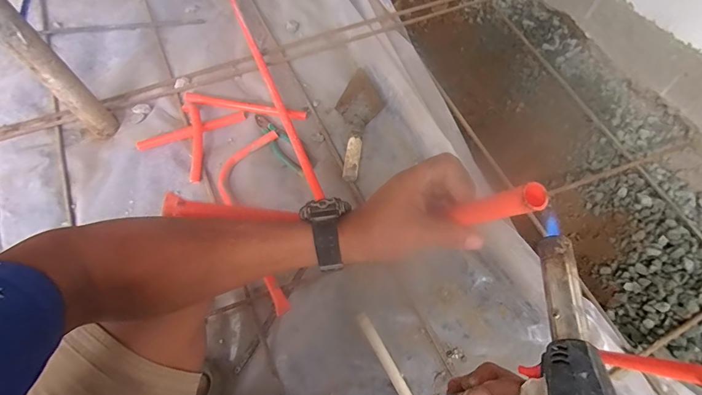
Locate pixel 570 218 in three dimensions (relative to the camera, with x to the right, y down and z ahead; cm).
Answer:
(50.0, 4.7, 82.3)

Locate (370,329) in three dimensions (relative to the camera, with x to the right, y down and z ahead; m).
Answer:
(0.038, 0.252, 0.689)

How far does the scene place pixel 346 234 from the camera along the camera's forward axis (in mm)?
340

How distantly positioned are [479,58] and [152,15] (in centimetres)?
97.8

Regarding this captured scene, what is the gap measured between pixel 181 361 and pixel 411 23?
1047 mm

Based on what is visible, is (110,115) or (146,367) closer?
(146,367)

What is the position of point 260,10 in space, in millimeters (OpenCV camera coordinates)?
(-273, -566, 1096)

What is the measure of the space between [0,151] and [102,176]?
0.277m

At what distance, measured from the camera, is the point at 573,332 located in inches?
8.72

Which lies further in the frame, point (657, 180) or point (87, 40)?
point (87, 40)

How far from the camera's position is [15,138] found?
0.890 metres

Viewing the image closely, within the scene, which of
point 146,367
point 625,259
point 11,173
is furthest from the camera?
point 11,173

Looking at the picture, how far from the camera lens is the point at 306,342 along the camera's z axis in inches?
27.11

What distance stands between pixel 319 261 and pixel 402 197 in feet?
0.327

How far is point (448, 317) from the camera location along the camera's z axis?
71.4 centimetres

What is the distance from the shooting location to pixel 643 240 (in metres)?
0.757

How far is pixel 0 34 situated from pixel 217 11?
56.3 cm

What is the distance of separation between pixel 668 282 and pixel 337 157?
721mm

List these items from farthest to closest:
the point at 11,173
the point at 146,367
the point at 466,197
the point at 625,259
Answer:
1. the point at 11,173
2. the point at 625,259
3. the point at 146,367
4. the point at 466,197

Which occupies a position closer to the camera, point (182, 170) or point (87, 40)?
point (182, 170)

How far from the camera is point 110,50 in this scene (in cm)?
102.3

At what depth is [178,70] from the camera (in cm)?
95.9

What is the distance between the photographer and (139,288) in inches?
11.98
